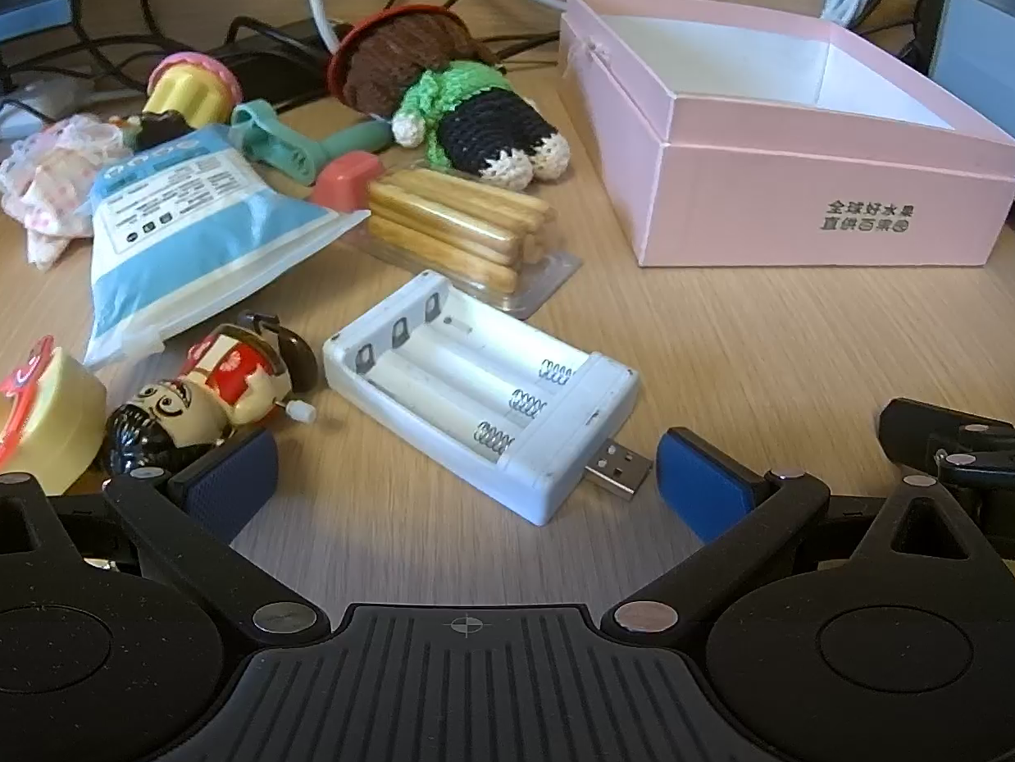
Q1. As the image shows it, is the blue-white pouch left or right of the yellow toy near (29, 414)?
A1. Right.

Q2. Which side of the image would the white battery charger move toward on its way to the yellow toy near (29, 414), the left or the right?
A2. Left.

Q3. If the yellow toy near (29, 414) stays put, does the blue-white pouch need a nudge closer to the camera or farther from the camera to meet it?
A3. Closer.

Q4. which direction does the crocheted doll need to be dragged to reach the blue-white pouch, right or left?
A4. Left.

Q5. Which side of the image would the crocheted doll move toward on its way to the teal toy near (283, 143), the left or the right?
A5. Left.

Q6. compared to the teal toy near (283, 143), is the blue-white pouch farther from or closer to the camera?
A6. Closer.

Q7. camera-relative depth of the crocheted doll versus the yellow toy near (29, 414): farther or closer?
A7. Farther.

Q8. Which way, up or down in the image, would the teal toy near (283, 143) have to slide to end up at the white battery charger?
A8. Down.

